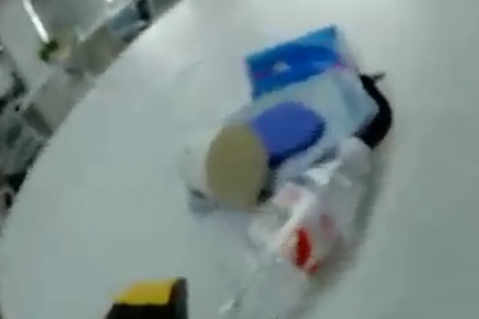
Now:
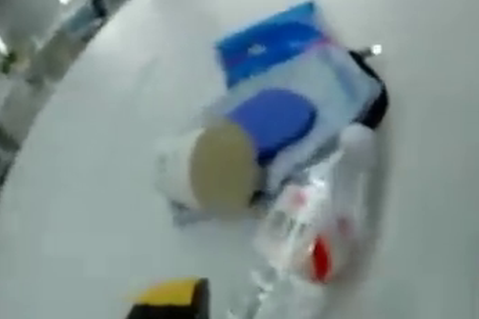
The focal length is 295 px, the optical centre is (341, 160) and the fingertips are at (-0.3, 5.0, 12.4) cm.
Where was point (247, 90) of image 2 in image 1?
[267, 102]
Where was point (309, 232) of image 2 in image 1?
[296, 224]
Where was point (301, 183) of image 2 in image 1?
[298, 184]
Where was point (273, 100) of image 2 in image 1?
[287, 113]
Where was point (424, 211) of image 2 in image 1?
[409, 219]
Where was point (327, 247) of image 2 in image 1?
[309, 240]
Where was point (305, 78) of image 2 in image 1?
[317, 96]
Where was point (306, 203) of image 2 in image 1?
[298, 200]
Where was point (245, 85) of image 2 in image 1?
[267, 97]
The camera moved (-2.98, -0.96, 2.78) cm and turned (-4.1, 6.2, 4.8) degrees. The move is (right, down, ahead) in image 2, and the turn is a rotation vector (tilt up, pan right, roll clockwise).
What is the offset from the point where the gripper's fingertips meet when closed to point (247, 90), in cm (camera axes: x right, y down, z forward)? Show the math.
Same point in image 1: (267, 102)
Lens distortion: too large to triangulate
Depth ≈ 28.5 cm
Right of the camera ≈ -9.7 cm
Down from the camera ≈ -7.1 cm
From the fingertips = (right, down, depth) − fingertips = (-9.7, -7.1, 28.5) − (-0.3, 5.0, 12.4) = (-9.4, -12.1, 16.1) cm
Would closing now pinch that exact spot? no
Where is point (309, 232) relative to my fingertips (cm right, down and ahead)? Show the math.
Same point in image 1: (296, 224)
Lens distortion: small
Corrected for the turn = (296, 224) rotated by (4.1, -6.2, -4.8) degrees = (268, 208)
Parallax in x = 268 − 309 = -41 px
Pixels from centre = 268 − 341 = -73 px
Depth = (focal length × move right − pixels from centre × move ahead) ÷ parallax = (295 × (-2.98) − (-73) × 2.78) ÷ (-41) = (-879.1 − (-202.94)) ÷ (-41) = -676.16 ÷ (-41) = 16.5 cm
Right of the camera = (x − centre x) × depth ÷ focal length = (309 − 341) × 16.5 ÷ 295 = -1.8 cm
Down from the camera = (y − centre y) × depth ÷ focal length = (232 − 160) × 16.5 ÷ 295 = 4.0 cm
From the fingertips = (right, down, depth) − fingertips = (-1.8, 4.0, 16.5) − (-0.3, 5.0, 12.4) = (-1.5, -1.0, 4.1) cm
Would closing now pinch that exact spot? no
